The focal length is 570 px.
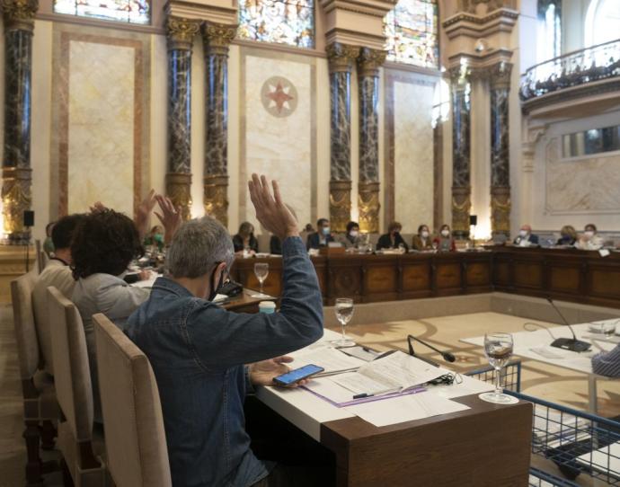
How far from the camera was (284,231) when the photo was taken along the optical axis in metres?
1.85

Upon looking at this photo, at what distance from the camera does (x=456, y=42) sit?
14.5 meters

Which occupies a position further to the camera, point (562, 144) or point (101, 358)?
point (562, 144)

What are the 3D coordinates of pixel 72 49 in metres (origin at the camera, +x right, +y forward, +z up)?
(-4.51, 10.80, 3.68)

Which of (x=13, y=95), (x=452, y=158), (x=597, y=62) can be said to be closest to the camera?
(x=13, y=95)

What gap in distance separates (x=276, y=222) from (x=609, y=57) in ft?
41.3

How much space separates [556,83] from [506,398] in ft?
41.5

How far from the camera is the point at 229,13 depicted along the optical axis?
11.4 metres

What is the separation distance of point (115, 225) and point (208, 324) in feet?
4.37

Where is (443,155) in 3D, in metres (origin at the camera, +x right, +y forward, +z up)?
(3.40, 14.49, 2.23)

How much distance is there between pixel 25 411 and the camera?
296 cm

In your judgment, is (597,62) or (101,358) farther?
(597,62)

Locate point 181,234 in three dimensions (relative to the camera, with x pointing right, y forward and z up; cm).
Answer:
(-40, 176, 3)

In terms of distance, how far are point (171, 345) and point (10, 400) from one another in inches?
139

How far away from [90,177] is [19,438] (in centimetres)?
807

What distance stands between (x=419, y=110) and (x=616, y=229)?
5278 mm

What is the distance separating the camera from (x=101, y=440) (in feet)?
7.50

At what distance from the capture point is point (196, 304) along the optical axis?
1590 mm

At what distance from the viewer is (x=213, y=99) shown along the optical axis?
11.4 meters

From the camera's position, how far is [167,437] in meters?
1.62

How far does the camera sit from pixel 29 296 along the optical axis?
3.07 meters

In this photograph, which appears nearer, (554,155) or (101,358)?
(101,358)

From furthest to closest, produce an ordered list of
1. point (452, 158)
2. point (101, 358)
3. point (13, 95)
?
point (452, 158), point (13, 95), point (101, 358)
